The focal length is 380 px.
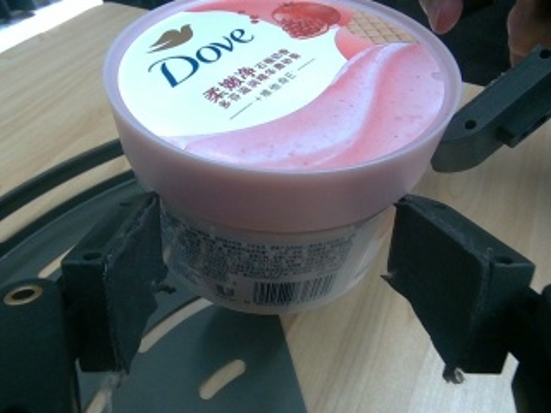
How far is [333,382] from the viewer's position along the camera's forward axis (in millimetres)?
179

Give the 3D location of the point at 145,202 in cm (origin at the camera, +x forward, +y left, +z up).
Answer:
(8.6, 3.1, 0.1)

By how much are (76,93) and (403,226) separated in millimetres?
347

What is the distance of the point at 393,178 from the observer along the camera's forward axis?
0.077 metres

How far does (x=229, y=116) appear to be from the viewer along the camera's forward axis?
0.077 m

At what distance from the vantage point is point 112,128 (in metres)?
0.302

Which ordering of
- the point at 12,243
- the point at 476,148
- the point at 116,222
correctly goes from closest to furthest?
1. the point at 116,222
2. the point at 476,148
3. the point at 12,243

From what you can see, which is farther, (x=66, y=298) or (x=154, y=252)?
(x=154, y=252)

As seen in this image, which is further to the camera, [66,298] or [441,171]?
[441,171]

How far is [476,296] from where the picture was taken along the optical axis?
0.066 meters

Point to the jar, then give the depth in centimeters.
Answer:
(283, 95), 8.2 centimeters

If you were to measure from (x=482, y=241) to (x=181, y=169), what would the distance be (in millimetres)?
57

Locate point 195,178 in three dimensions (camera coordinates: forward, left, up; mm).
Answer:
(73, 16, 6)

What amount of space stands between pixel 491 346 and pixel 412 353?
13.5 cm

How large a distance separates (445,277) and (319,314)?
0.135 metres

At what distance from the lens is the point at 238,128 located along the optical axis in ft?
0.247

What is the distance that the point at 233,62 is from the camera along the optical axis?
0.088m

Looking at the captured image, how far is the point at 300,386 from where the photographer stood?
17.7cm
